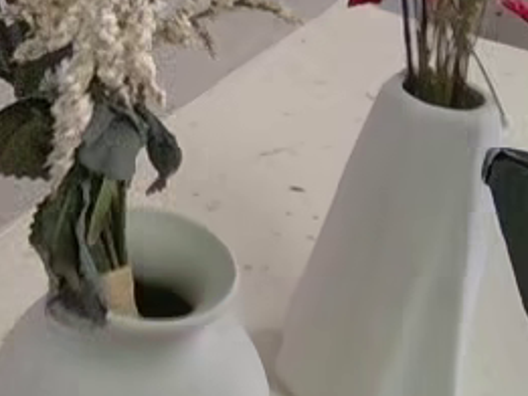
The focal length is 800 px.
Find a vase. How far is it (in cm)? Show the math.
Position in the image: (379, 312)
Endpoints: (317, 238), (478, 280)
Span in pixels = √((478 − 317)² + (280 − 238)²) = 166 px
Real span ≈ 6.0 cm
Distance = focal length × real span / span in pixels = 800 × 6.0 / 166 = 28.9 cm
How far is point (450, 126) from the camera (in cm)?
27.1
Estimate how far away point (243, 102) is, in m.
0.59
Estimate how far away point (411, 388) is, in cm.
31.2
